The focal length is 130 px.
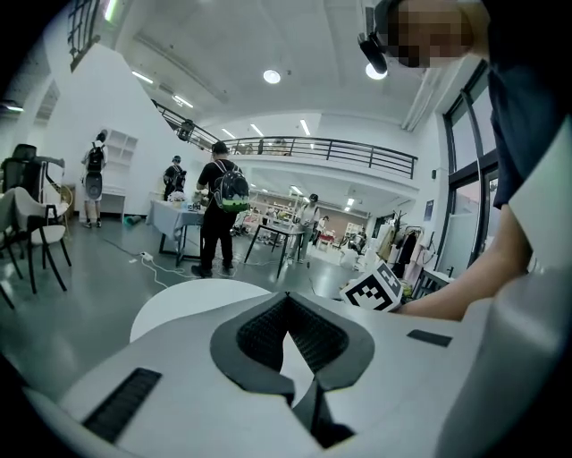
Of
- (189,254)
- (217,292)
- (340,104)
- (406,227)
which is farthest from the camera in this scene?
(340,104)

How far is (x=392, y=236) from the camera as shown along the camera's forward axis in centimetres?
267.6

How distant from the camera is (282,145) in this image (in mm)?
5229

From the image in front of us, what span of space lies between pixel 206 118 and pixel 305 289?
419.84 inches

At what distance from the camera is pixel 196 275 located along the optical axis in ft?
5.115

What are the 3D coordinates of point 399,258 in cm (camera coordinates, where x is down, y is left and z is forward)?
(83.3, -288.8, 283.9)

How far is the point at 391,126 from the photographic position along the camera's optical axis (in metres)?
3.495

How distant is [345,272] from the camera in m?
3.629

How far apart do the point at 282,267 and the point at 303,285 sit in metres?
0.680

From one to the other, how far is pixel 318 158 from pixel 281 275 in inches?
162.28

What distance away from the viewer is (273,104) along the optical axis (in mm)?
4923

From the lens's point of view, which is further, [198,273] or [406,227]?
[406,227]

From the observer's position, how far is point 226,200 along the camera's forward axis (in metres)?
1.371

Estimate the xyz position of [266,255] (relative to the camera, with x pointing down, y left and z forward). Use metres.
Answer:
(0.736, 0.485, 3.281)

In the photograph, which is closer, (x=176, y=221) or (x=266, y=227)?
(x=176, y=221)

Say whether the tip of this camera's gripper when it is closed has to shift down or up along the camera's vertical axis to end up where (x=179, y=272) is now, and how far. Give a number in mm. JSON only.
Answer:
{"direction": "down", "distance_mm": 560}

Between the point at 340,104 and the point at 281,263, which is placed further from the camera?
the point at 340,104

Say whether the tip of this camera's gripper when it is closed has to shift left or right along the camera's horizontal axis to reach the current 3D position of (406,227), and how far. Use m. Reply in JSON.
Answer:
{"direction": "right", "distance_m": 3.368}

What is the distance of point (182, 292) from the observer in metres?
0.374

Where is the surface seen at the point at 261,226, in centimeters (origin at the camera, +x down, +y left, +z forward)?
(1.9, 43.7, 234.3)

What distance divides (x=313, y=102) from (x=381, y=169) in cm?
377.0

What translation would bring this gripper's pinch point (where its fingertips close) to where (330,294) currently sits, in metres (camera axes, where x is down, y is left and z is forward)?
(1.125, -0.738, 1.992)

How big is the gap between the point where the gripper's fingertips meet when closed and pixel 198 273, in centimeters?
200.9

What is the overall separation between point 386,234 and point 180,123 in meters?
8.657

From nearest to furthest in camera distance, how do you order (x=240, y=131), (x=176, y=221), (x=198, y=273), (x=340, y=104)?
(x=176, y=221)
(x=198, y=273)
(x=340, y=104)
(x=240, y=131)

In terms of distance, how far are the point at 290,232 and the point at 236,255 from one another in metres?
1.257

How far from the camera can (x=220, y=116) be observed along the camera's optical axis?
6364mm
